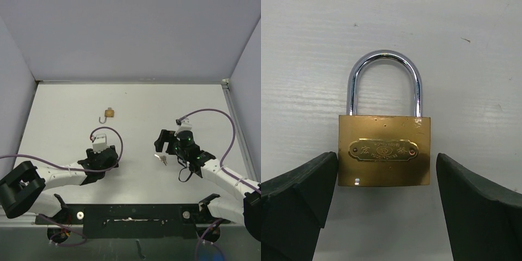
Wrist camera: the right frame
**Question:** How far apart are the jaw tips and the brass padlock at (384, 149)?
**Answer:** Looks like 0.7 centimetres.

